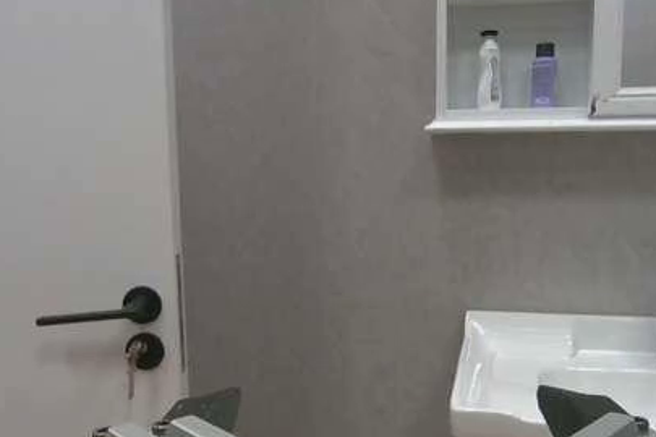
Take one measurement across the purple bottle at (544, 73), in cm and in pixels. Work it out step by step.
Actual size ~ 10.9 cm
Edges: (544, 42), (544, 106)
Apparent size = 106 - 42 = 64 px
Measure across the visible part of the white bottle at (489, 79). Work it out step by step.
Actual size ~ 13.5 cm
Edges: (489, 31), (489, 109)
Apparent size = 109 - 31 = 78 px
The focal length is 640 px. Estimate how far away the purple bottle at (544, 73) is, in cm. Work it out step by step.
Distance from the camera = focal length * actual size / apparent size = 640 * 10.9 / 64 = 109.0 cm
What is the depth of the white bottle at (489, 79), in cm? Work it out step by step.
Distance from the camera = focal length * actual size / apparent size = 640 * 13.5 / 78 = 110.8 cm
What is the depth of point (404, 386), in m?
1.352
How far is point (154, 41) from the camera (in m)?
0.775
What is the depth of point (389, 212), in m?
1.299
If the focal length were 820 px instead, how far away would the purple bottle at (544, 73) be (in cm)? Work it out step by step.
Distance from the camera = focal length * actual size / apparent size = 820 * 10.9 / 64 = 139.7 cm
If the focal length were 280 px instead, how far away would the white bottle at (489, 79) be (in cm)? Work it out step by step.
Distance from the camera = focal length * actual size / apparent size = 280 * 13.5 / 78 = 48.5 cm
